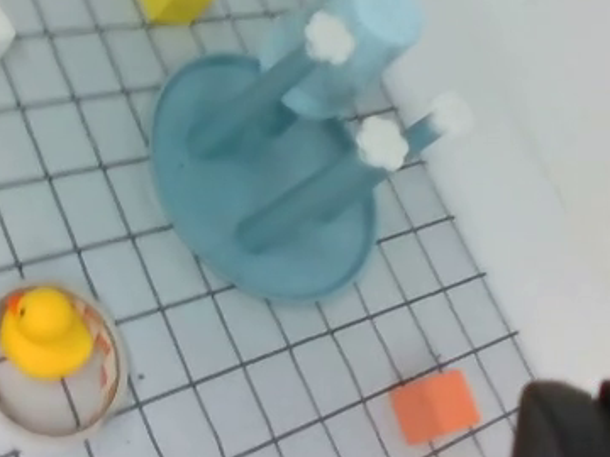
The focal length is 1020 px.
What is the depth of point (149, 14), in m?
0.716
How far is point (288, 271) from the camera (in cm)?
68.0
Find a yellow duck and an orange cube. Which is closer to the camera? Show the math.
Yellow duck: at (46, 342), depth ≈ 53.5 cm
Orange cube: at (434, 407), depth ≈ 66.0 cm
Depths: 53.5 < 66.0
Closer: yellow duck
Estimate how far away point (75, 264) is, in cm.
60.0
